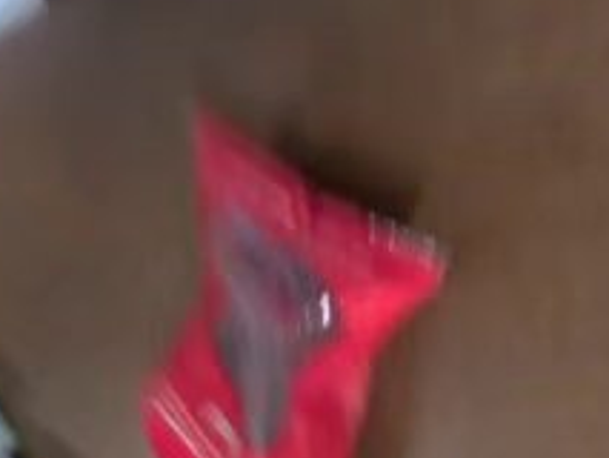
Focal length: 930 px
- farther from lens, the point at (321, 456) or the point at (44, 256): The point at (44, 256)
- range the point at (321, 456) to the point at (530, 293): 94 millimeters
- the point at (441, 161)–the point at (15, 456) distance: 301 millimeters
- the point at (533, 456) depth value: 312 millimeters
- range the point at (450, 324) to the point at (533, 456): 54 millimeters
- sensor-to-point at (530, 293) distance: 308 millimeters
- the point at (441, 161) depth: 323 millimeters
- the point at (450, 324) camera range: 327 millimeters
